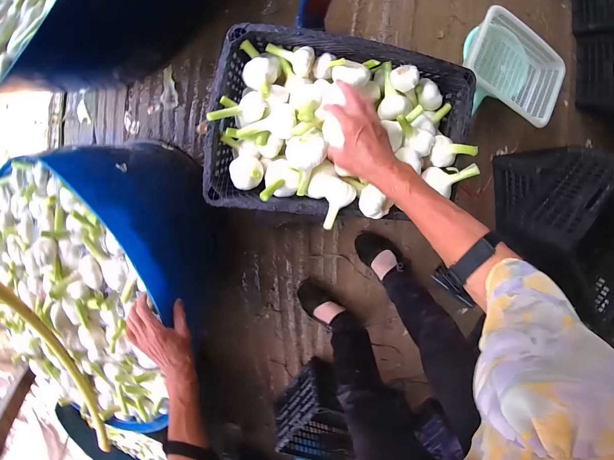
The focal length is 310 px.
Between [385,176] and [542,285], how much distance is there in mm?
218

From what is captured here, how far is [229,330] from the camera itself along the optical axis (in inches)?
37.17

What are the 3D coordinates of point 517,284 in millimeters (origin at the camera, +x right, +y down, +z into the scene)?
(193, 52, 234)

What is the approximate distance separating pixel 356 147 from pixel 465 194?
24.62 inches

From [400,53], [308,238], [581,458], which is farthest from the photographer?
[308,238]

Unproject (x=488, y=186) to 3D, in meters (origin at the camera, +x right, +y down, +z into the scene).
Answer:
(0.563, -0.140, 0.838)

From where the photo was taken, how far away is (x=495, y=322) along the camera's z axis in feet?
0.761

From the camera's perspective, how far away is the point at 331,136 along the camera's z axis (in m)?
0.402

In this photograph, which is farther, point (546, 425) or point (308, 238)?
point (308, 238)

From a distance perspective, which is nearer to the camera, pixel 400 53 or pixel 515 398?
pixel 515 398

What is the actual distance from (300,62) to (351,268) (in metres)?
0.602

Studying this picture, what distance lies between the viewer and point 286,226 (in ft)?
2.813

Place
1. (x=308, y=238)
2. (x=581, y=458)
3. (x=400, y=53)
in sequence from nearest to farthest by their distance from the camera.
(x=581, y=458) → (x=400, y=53) → (x=308, y=238)

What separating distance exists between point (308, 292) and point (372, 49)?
25.92 inches

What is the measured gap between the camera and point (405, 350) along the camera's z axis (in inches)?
39.60

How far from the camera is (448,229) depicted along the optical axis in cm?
31.3

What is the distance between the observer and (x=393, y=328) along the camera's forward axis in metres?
0.973

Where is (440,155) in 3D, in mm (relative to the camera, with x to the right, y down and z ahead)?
(225, -130, 482)

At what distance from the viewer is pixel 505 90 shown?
0.663m

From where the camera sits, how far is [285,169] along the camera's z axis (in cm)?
51.0

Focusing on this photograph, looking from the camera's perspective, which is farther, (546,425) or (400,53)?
(400,53)

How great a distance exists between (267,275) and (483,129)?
789 mm

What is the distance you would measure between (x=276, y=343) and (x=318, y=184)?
657 mm
